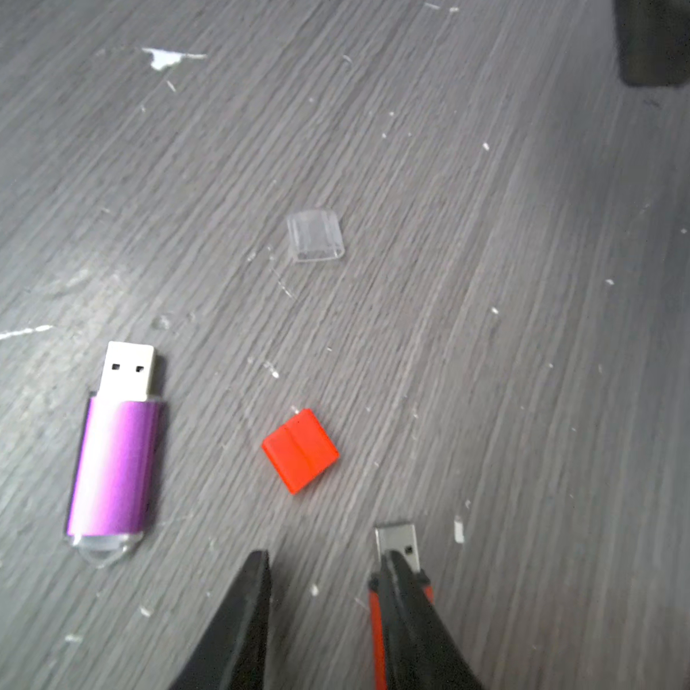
Question: For the small square red cap, what's the left/right correction for the gripper?
Answer: Left: 10 millimeters

Question: Which vertical way does the arm shift, in its camera's picture, to aim straight at the small square red cap?
(a) down
(b) up
Answer: b

Question: How far forward until the jaws are level with the small square red cap?
(a) 22 millimeters
(b) 34 millimeters
Answer: a

